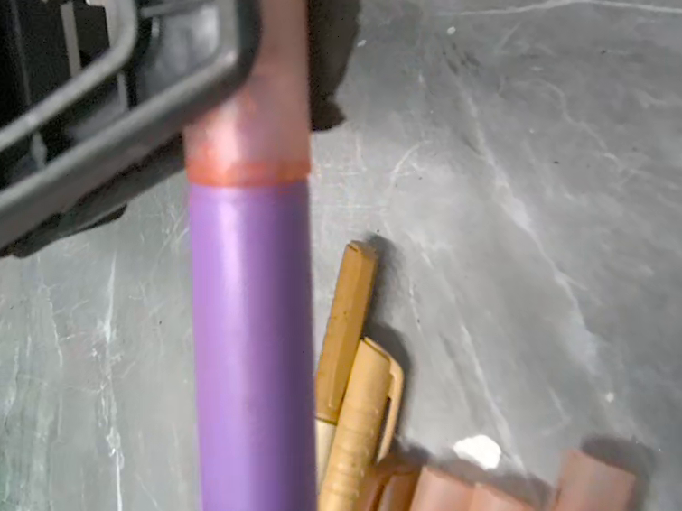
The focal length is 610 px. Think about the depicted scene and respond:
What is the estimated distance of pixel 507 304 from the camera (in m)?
0.191

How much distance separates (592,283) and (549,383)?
2.8 centimetres

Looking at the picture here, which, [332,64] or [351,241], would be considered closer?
[332,64]

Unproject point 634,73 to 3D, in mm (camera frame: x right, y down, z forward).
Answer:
(84, -50, 188)

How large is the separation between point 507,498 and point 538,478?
12mm

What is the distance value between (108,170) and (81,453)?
258 millimetres

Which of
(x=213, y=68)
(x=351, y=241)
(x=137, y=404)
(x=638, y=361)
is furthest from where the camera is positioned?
(x=137, y=404)

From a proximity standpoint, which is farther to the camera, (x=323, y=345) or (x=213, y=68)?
(x=323, y=345)

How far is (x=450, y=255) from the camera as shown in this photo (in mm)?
206

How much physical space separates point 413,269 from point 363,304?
0.021 meters

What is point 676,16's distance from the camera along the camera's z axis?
0.610 ft

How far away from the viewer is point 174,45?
0.196ft

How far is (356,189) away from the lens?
23.4cm

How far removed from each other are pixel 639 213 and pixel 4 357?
33.9cm

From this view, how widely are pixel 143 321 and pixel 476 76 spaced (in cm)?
17.9

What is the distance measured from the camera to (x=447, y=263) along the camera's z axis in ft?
0.674

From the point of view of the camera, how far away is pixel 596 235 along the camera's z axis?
7.18 inches

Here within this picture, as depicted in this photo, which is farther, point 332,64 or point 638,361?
point 638,361

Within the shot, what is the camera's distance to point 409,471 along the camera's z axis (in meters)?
0.183

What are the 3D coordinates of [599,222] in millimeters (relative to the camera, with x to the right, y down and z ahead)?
(71, -9, 183)

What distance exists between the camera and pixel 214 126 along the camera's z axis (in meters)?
0.064

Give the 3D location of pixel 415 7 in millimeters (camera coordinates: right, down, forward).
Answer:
(28, -92, 240)

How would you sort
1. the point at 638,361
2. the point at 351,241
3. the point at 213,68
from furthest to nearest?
1. the point at 351,241
2. the point at 638,361
3. the point at 213,68
